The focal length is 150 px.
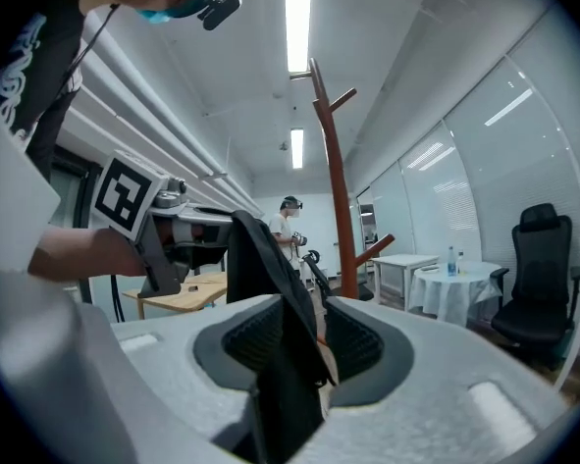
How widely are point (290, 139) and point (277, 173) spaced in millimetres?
1543

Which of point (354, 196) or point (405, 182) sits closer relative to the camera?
point (405, 182)

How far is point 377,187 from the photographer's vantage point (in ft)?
9.596

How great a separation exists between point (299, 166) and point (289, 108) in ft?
4.063

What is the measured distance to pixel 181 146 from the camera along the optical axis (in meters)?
1.169

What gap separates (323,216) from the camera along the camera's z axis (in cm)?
418.7

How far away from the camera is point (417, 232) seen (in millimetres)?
1845

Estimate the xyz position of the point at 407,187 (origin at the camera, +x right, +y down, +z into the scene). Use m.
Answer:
(1.929, -0.717, 1.957)

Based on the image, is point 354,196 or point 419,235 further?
point 354,196

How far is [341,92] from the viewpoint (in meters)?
1.775

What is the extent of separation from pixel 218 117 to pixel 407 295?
384.9 cm

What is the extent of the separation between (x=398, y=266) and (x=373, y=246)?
5.726ft

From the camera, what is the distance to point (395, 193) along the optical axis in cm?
232.9

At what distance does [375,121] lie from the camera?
2.393 metres

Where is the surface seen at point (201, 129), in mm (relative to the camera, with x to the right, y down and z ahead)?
(-1412, -1569, 1868)

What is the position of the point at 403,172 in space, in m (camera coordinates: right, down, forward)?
(1.914, -1.005, 1.987)

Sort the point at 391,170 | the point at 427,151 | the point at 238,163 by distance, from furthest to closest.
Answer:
the point at 238,163 → the point at 391,170 → the point at 427,151

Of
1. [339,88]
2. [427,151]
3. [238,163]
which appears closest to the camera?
[427,151]

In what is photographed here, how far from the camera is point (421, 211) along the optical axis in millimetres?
1728

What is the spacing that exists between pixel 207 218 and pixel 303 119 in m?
3.153

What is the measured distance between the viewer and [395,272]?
2.425 meters

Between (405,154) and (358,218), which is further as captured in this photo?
(358,218)

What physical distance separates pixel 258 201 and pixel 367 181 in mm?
3068
